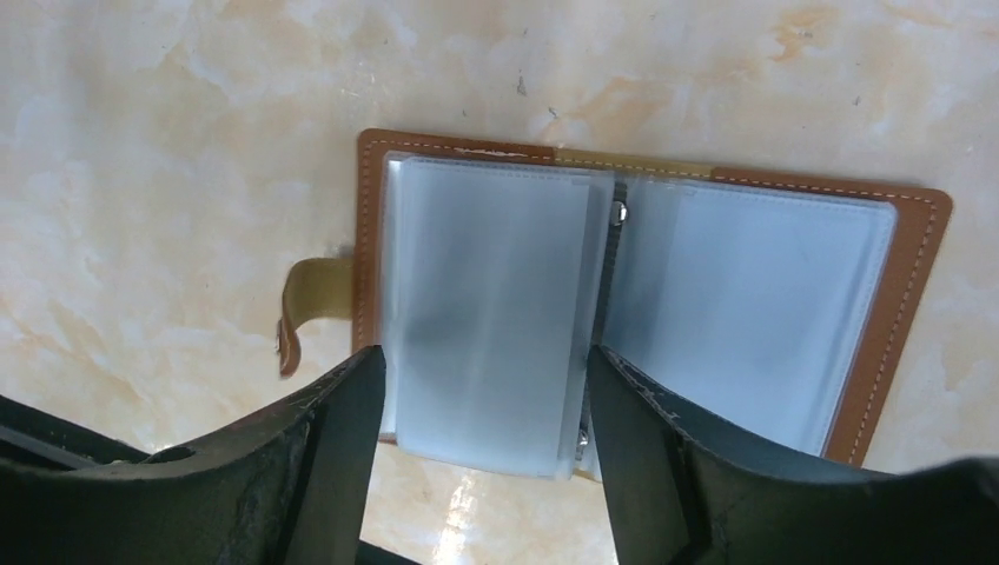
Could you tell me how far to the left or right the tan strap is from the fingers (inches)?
2.2 inches to the left.

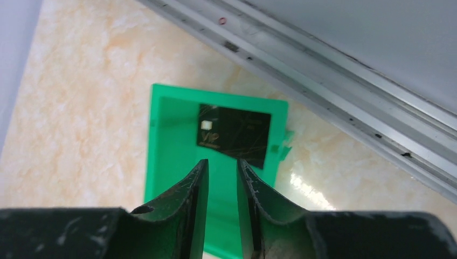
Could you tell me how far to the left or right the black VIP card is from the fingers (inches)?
0.4 inches to the right.

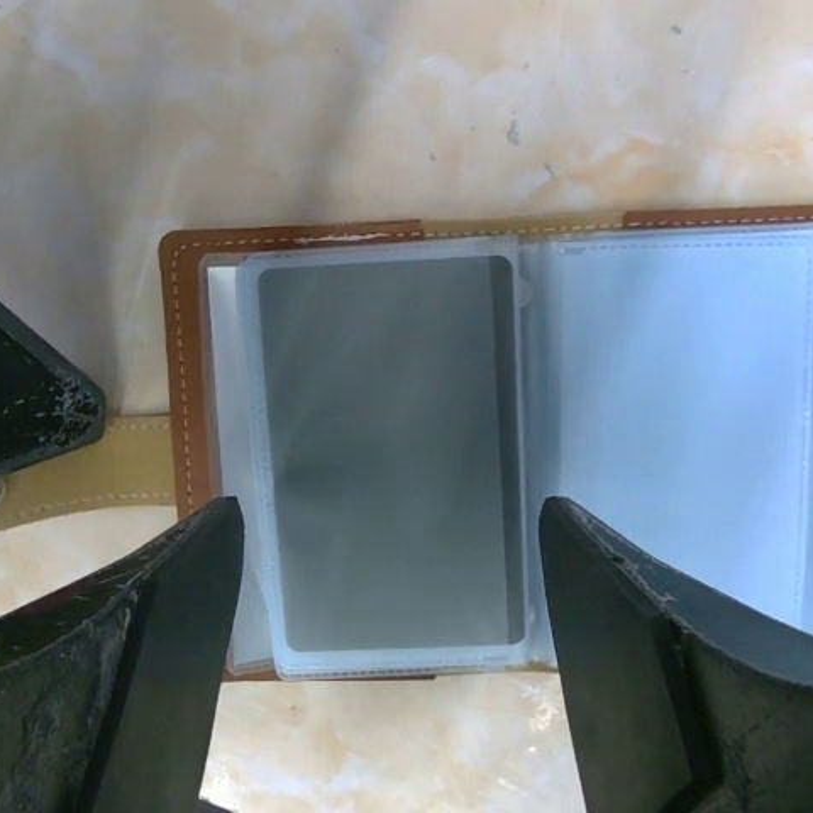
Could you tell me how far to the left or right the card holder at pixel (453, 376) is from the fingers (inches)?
0.5 inches to the right.

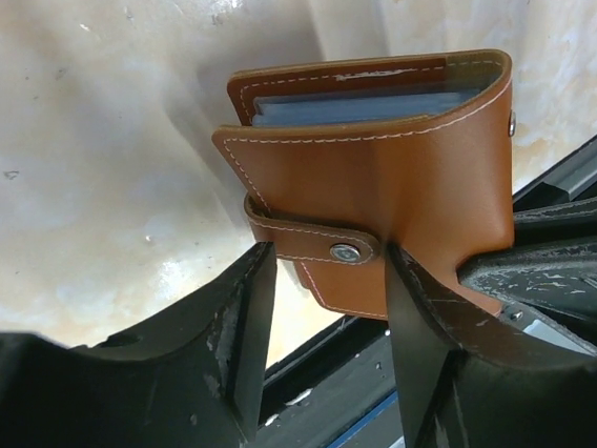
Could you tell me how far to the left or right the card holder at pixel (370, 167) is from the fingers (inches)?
0.4 inches to the right.

